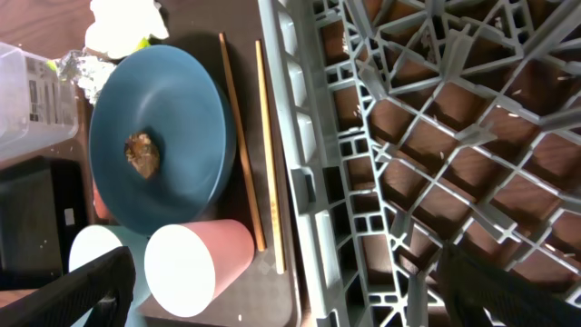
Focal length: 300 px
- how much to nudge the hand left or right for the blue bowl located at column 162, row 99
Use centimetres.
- Looks like 15.6 cm left.
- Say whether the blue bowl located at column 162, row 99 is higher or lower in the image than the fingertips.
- In the image, the blue bowl located at column 162, row 99 appears higher than the fingertips.
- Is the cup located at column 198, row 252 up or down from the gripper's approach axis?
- The gripper should go down.
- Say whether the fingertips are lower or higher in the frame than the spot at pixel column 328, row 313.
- In the frame, the fingertips appear higher than the spot at pixel column 328, row 313.
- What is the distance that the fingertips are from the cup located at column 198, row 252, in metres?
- I'd put it at 0.165 m.
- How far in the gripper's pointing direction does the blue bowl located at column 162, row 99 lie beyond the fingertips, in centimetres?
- Approximately 28.5 cm.
